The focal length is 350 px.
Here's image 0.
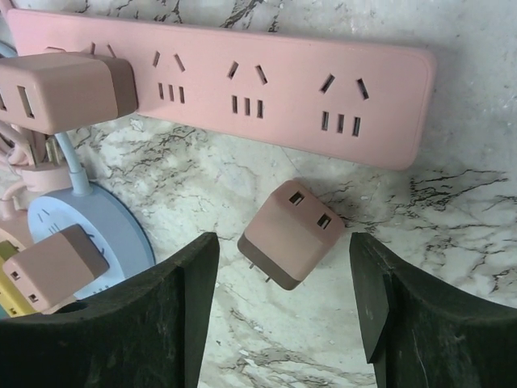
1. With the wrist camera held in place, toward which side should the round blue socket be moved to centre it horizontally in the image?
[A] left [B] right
[B]
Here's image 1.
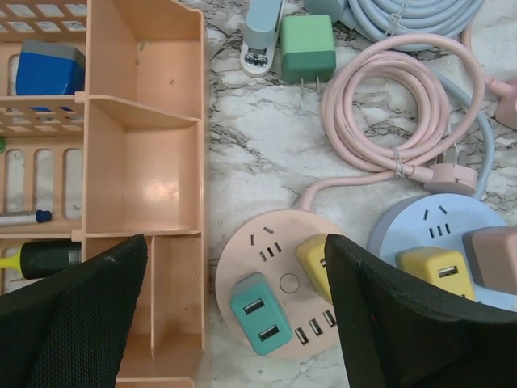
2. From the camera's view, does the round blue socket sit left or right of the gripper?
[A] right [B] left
[A]
